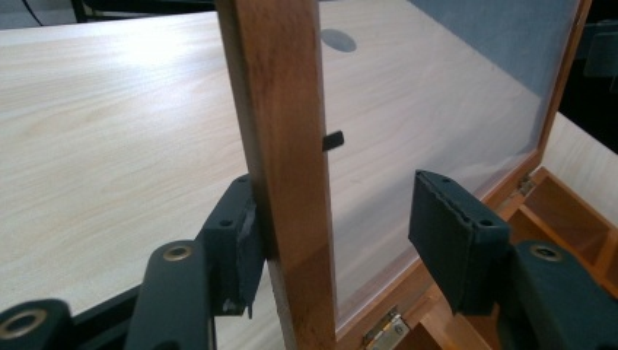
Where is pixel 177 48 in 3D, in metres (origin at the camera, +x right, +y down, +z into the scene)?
(-0.124, -0.119, 0.296)

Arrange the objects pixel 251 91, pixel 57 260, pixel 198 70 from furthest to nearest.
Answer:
1. pixel 198 70
2. pixel 57 260
3. pixel 251 91

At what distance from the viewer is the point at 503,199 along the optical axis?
216mm

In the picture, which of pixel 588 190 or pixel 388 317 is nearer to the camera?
pixel 388 317

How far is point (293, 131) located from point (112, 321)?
51 mm

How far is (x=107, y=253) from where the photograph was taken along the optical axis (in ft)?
0.57

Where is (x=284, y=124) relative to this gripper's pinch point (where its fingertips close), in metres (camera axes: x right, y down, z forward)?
(-0.014, -0.017, -0.051)

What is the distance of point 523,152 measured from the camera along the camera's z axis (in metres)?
0.23

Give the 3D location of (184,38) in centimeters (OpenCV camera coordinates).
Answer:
(-12.2, -13.4, 30.8)

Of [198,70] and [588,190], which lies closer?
[198,70]

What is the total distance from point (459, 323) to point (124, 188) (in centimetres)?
23.7

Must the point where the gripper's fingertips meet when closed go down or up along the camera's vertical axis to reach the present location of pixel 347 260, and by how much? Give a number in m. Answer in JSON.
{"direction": "down", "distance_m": 0.020}

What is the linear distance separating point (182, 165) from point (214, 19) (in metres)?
0.20

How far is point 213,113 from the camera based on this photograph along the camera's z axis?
261 mm

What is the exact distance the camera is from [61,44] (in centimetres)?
25.7

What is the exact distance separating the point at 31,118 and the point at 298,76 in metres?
0.24

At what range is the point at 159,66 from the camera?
0.901 ft

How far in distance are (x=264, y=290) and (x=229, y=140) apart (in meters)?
0.12

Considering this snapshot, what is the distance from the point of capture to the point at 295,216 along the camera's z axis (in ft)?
0.24

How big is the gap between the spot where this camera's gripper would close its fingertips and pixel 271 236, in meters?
0.04

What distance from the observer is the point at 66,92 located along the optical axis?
0.755ft

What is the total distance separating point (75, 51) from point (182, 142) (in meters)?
0.13

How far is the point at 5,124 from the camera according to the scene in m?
0.20

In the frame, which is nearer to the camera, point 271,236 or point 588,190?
point 271,236

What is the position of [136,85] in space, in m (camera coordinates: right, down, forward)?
(-0.140, -0.073, 0.254)

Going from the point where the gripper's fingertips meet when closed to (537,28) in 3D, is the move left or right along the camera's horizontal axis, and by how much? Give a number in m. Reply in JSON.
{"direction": "right", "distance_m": 0.117}

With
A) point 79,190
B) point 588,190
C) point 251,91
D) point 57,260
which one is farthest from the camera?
point 588,190
